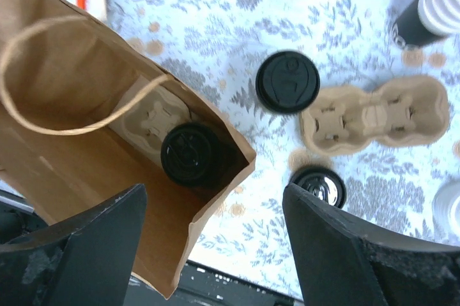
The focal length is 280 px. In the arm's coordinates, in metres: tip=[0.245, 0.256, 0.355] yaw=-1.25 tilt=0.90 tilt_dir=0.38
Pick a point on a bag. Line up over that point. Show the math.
Bag: at (43, 81)
Where the gripper would land: (231, 170)
Gap right in the picture ≈ -0.198 m
Gap up in the picture ≈ 0.105 m
Picture right, in the arm's axes = (cos(yaw), sin(yaw)) = (cos(-1.25), sin(-1.25)) = (0.315, -0.949)
Picture up, in the arm's axes = (-sin(yaw), cos(yaw)) = (0.949, 0.315)
Move = gap right · picture right + gap up · picture up = -0.198 · (0.315, -0.949) + 0.105 · (0.949, 0.315) = (0.037, 0.221) m
Goal = tip + move = (0.245, 0.256) + (0.037, 0.221) = (0.282, 0.477) m
Length of the move = √(0.037² + 0.221²) = 0.224 m
Lined up to begin with (within 0.02 m)? 0.224 ≥ 0.02, so no
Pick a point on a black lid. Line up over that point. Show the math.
Black lid: at (288, 76)
Where the gripper would land: (231, 170)
Gap right in the picture ≈ 0.081 m
Gap up in the picture ≈ 0.130 m
Picture right, in the arm's axes = (cos(yaw), sin(yaw)) = (cos(-1.25), sin(-1.25)) = (0.315, -0.949)
Picture up, in the arm's axes = (-sin(yaw), cos(yaw)) = (0.949, 0.315)
Move = gap right · picture right + gap up · picture up = 0.081 · (0.315, -0.949) + 0.130 · (0.949, 0.315) = (0.149, -0.036) m
Goal = tip + move = (0.245, 0.256) + (0.149, -0.036) = (0.394, 0.220) m
Length of the move = √(0.149² + (-0.036)²) = 0.153 m
Lined up to begin with (within 0.02 m)? 0.153 ≥ 0.02, so no
